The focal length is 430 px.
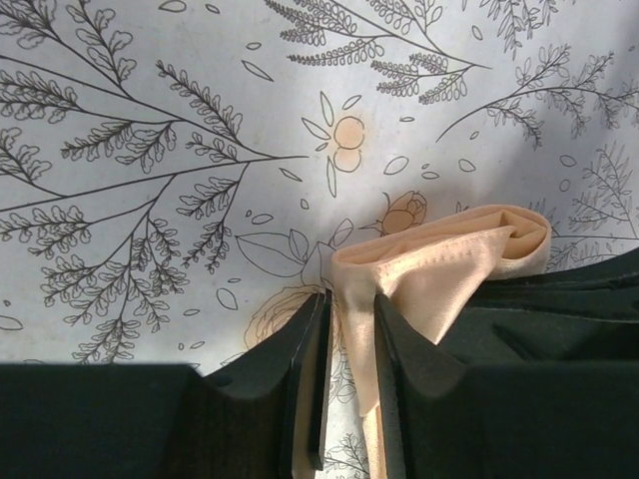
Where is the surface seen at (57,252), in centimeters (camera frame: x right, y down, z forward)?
(-6.8, 0.4, 11.7)

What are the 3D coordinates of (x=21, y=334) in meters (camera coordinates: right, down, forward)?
(-0.080, 0.026, 0.121)

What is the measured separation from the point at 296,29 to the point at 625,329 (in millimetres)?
131

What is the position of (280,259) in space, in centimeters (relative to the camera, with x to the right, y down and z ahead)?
(-1.2, 0.7, 14.2)

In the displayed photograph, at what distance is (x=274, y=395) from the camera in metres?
0.06

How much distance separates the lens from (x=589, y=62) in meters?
0.16

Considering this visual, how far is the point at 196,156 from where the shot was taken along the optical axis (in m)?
0.12

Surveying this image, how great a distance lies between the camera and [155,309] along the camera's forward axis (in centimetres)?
13.3

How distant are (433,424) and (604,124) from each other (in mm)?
185

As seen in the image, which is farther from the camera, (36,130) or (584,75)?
(584,75)

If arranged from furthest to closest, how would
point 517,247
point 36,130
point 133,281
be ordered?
point 517,247, point 133,281, point 36,130

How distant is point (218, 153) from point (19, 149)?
45 millimetres

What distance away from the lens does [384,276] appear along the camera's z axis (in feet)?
0.46

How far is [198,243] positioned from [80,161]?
0.04 metres

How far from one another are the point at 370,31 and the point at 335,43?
12 millimetres

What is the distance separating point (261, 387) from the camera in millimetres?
67

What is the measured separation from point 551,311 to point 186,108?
0.12 metres

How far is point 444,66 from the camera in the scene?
13.7 cm

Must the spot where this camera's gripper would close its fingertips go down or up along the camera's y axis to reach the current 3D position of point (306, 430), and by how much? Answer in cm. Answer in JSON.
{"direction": "down", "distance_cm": 1.9}

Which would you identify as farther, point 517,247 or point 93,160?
point 517,247

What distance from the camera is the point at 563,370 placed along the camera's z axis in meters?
0.03

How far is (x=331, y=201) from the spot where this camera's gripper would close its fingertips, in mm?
34

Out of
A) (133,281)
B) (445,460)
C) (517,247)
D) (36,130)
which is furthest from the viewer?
(517,247)

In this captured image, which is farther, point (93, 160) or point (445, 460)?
point (93, 160)

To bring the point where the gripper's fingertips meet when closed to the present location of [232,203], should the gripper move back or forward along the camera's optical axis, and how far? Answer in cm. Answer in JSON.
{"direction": "back", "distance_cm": 2.0}

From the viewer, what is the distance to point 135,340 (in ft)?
0.44

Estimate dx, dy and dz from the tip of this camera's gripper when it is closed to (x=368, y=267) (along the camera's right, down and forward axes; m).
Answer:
(0.006, -0.011, -0.008)
